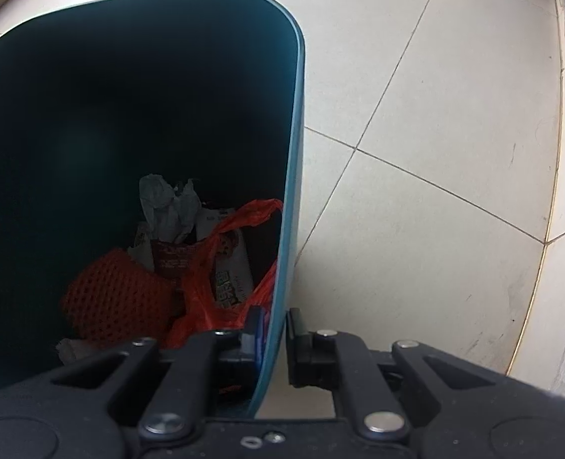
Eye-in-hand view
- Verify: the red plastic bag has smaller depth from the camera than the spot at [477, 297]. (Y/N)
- Y
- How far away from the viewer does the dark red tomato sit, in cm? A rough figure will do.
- No dark red tomato in view
